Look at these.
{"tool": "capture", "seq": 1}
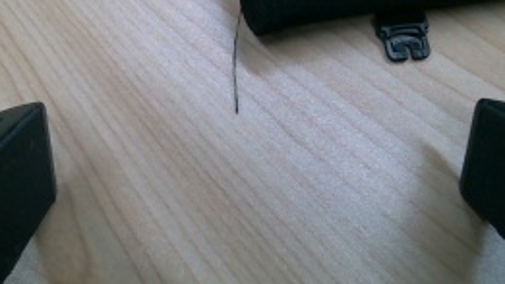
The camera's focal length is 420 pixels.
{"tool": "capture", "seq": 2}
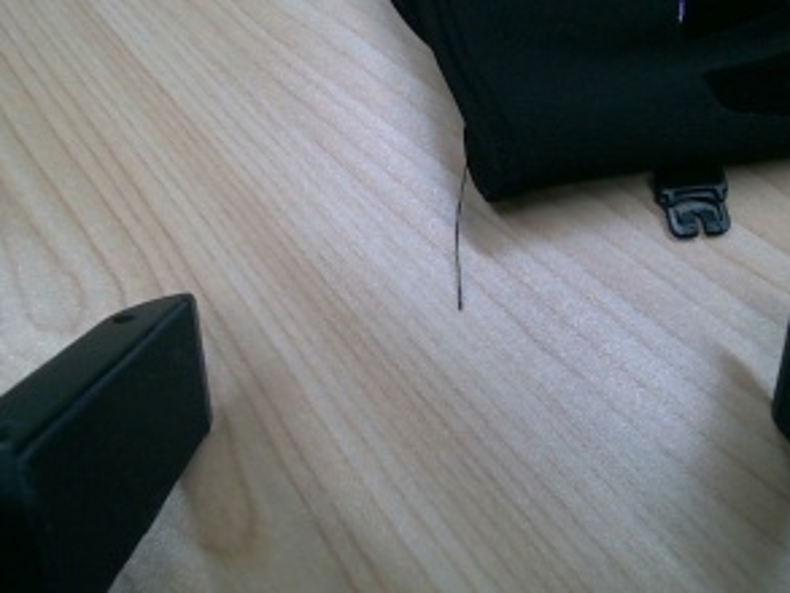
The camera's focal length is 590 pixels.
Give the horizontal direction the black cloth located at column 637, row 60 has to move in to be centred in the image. left
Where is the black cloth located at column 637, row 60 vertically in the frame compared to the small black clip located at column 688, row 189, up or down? up
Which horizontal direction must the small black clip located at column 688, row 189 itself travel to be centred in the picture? left
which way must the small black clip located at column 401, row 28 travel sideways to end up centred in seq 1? left
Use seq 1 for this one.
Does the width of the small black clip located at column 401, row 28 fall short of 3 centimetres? yes
